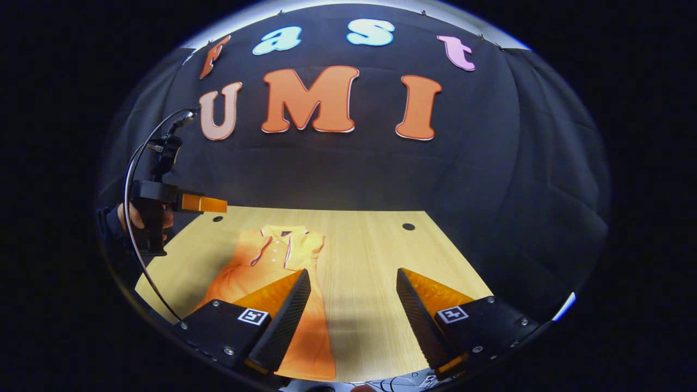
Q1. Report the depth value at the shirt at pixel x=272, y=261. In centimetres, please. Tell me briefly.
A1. 41.5 centimeters.

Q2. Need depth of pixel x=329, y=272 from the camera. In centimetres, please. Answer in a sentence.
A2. It's roughly 40.6 centimeters from the lens.

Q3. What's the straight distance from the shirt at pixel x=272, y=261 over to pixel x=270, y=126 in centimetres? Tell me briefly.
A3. 52.3 centimeters

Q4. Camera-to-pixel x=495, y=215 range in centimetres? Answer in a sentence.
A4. It's about 52.5 centimeters away.

